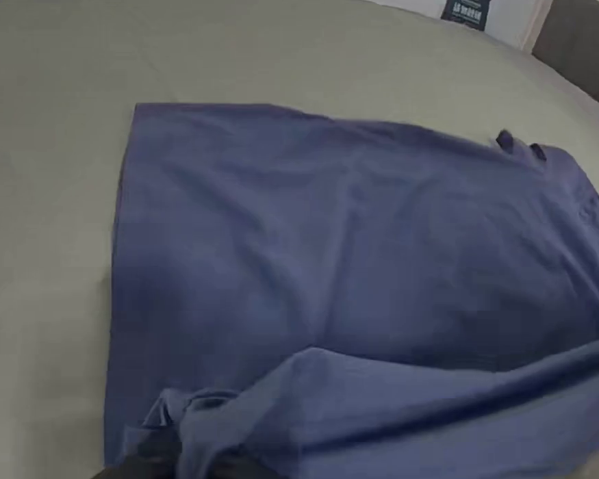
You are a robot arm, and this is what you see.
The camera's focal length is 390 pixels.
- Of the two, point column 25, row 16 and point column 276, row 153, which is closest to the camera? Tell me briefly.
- Point column 276, row 153 is closer to the camera.
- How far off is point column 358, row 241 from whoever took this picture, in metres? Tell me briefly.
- I'd estimate 0.280m.
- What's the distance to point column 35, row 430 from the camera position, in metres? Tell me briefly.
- That's 0.153m.
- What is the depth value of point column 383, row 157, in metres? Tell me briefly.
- I'd estimate 0.353m.
